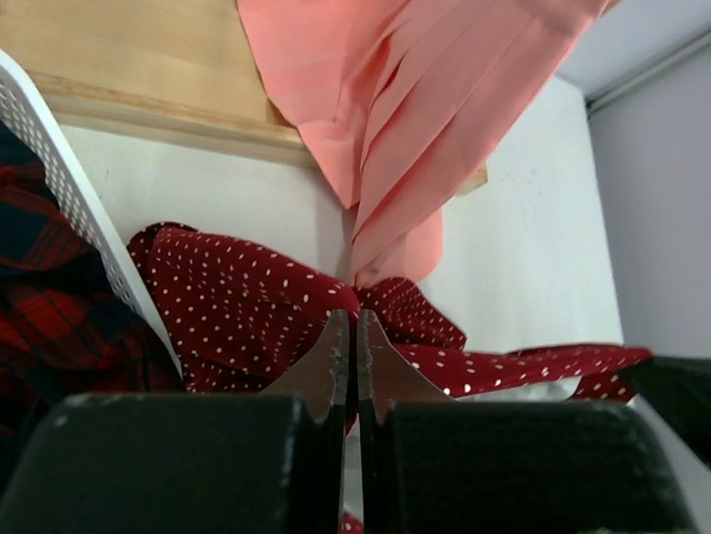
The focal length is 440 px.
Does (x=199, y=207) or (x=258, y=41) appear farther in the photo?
(x=258, y=41)

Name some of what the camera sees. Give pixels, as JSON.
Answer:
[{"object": "skirt", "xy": [250, 302]}]

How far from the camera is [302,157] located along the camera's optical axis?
47.9 centimetres

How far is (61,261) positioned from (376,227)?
0.275 metres

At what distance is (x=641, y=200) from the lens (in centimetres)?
79.8

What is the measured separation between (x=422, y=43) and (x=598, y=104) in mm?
676

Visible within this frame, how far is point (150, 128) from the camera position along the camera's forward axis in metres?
0.411

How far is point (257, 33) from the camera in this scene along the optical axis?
1.665 ft

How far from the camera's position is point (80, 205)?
323 millimetres

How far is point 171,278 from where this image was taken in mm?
309

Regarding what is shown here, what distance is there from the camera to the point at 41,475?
32mm

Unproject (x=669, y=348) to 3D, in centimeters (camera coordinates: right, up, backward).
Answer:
(52.8, -13.7, -72.5)

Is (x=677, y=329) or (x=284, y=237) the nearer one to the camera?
(x=284, y=237)

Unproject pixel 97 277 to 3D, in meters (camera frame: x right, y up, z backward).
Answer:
(-0.203, -0.008, -0.338)

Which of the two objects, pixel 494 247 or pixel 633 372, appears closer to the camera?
pixel 633 372

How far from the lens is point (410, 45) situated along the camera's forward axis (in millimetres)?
402

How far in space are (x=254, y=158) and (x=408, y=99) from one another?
181 millimetres

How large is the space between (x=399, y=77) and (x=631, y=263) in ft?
2.083
